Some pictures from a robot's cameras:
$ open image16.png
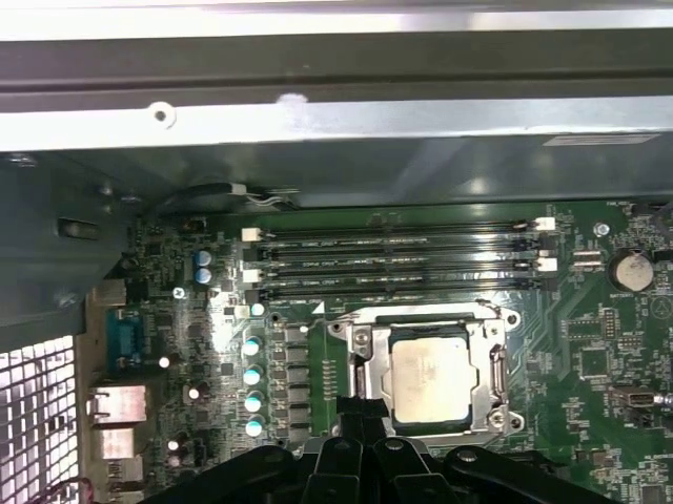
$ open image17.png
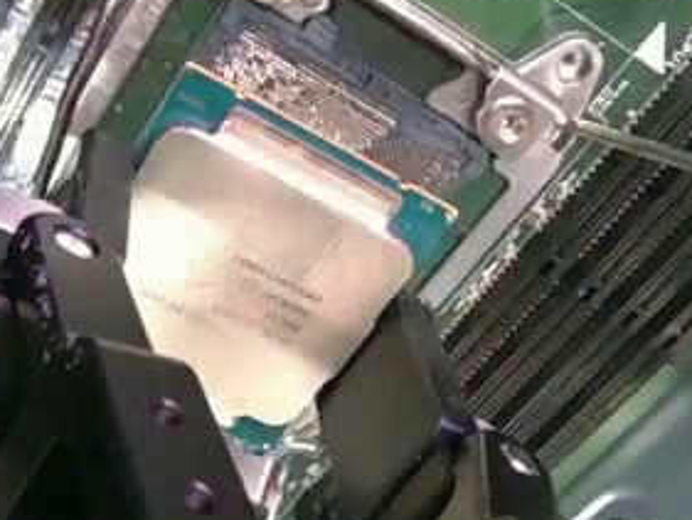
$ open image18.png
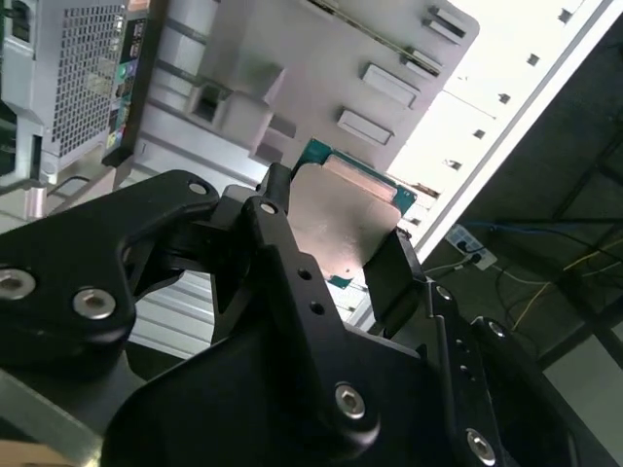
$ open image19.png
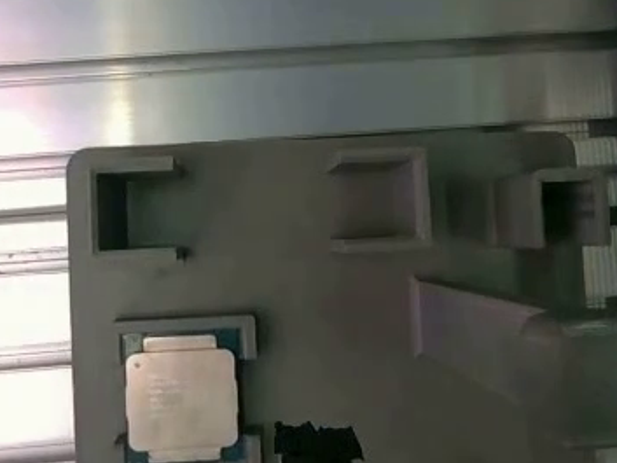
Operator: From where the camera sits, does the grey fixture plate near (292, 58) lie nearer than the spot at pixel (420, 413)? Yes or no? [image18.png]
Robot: no
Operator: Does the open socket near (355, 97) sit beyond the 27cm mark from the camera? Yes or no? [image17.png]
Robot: no
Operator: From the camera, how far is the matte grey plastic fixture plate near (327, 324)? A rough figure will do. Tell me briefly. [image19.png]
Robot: The camera is 29cm from the matte grey plastic fixture plate near (327, 324).
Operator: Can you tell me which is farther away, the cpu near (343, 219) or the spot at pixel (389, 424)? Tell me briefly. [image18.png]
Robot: The cpu near (343, 219) is the more distant one.
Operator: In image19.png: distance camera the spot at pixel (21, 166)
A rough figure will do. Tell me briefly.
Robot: Roughly 28cm.
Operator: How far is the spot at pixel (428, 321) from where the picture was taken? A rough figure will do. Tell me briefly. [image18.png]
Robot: Its depth is about 10cm.
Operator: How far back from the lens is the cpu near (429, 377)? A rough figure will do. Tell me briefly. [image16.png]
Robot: The depth is 22cm.
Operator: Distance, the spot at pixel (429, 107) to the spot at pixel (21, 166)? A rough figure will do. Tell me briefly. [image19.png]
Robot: It comes to 18cm.
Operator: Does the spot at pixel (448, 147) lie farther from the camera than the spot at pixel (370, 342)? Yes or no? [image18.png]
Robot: yes
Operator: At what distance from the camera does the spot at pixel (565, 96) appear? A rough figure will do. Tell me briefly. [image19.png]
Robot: It's about 31cm away.
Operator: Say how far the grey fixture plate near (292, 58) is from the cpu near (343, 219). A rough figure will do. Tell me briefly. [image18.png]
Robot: The distance is about 27cm.
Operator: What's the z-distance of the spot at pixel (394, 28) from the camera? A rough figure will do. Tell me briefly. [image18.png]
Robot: It's about 34cm away.
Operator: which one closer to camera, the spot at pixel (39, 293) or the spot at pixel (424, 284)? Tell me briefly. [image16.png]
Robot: It's the spot at pixel (39, 293).
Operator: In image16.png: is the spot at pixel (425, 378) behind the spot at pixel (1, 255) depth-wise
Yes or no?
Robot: yes
